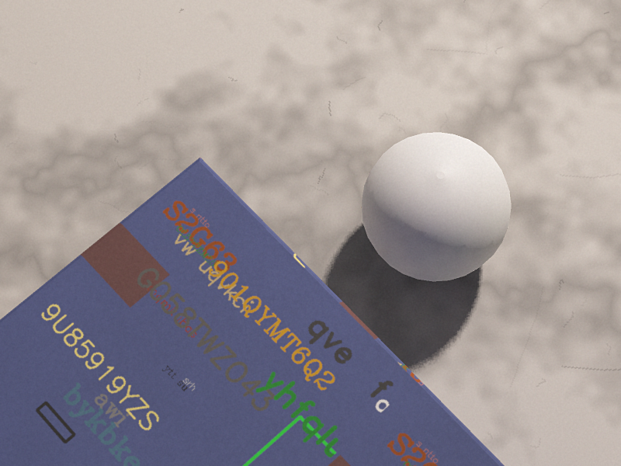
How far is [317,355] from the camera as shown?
0.810ft

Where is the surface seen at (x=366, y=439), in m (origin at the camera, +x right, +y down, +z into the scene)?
(0.009, 0.032, 0.242)

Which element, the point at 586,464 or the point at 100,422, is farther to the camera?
the point at 586,464

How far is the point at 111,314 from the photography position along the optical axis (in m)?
0.250

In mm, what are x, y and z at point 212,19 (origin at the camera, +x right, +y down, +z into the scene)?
(-31, -68, 497)

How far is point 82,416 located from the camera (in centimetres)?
24.4

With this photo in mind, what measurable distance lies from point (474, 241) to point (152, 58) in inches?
5.00

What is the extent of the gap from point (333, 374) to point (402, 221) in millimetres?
186

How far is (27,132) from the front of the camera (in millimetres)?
482

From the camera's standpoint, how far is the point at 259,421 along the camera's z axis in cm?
24.3

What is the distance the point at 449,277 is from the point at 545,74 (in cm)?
8.5

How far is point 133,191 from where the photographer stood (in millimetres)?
474

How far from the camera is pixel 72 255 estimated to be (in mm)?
466

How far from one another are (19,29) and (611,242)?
0.198m

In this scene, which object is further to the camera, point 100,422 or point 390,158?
point 390,158

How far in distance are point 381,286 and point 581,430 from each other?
0.235 ft

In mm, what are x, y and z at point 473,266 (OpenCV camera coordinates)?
(46, 10, 439)

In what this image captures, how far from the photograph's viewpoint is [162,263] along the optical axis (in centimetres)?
25.4

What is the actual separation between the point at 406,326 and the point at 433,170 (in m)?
0.053

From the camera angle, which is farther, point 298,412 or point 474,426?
point 474,426

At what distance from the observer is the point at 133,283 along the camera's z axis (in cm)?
25.2
